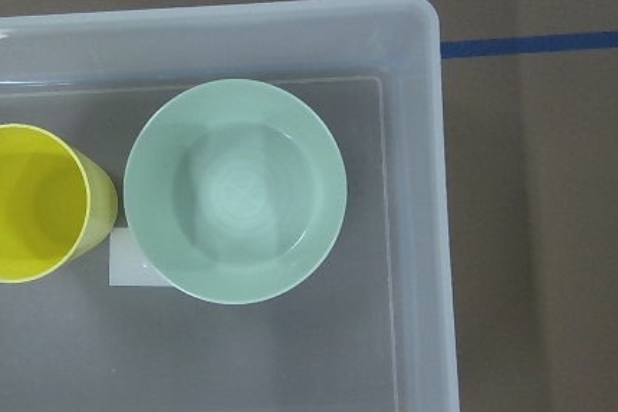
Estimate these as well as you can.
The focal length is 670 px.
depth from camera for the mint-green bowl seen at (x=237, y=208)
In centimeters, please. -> 40.0
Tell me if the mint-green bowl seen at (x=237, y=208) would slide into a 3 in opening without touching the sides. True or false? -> False
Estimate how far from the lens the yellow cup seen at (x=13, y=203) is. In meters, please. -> 0.381
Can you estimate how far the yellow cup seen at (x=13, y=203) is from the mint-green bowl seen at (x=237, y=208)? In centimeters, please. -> 12.8
